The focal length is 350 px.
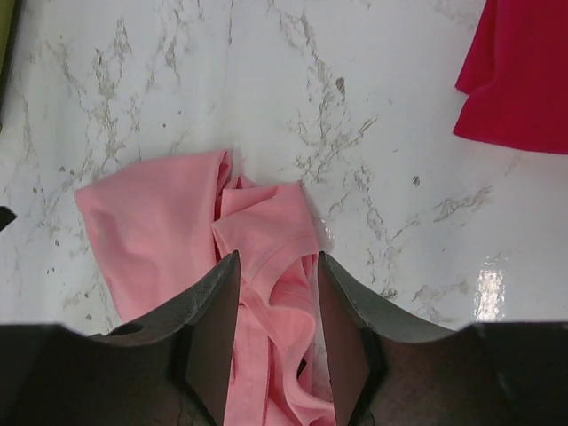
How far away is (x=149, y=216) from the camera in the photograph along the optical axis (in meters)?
0.329

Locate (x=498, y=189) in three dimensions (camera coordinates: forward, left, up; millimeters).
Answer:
(221, -139, 16)

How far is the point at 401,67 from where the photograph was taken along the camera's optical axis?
25.0 cm

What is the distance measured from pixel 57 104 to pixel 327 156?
14.54 inches

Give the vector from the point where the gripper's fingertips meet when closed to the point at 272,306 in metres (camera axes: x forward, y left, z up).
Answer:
(0.093, 0.005, -0.044)

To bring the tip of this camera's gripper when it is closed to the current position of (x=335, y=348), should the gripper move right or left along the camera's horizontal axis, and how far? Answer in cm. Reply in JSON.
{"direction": "right", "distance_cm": 1.8}

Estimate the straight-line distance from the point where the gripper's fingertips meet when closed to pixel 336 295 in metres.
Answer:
0.051

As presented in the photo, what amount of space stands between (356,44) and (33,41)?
450 mm

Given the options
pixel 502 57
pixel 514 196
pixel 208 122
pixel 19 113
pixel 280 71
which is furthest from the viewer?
pixel 19 113

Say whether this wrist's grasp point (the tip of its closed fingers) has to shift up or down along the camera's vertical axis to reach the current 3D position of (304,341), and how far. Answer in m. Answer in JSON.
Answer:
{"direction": "down", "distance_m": 0.074}

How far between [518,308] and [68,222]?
457mm

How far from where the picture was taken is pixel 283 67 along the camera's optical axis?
29.2 cm

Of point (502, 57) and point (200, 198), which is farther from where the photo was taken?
point (200, 198)

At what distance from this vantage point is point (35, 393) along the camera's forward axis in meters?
0.032

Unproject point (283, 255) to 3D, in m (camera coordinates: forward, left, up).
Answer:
(0.248, -0.001, -0.029)

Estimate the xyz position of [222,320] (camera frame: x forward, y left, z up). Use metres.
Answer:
(0.104, 0.018, -0.032)

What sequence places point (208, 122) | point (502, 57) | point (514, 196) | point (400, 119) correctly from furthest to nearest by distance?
point (208, 122) > point (400, 119) > point (514, 196) > point (502, 57)

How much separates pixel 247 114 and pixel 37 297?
0.370 meters

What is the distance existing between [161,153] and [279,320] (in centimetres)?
20.5

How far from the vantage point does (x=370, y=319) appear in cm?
8.1

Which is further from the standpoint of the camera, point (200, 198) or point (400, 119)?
point (200, 198)

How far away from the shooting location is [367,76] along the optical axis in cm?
26.0

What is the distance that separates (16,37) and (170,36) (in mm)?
295

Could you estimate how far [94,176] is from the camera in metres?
0.397

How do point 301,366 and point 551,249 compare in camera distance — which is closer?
point 551,249

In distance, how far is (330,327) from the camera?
0.371 ft

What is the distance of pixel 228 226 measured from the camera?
26.1 centimetres
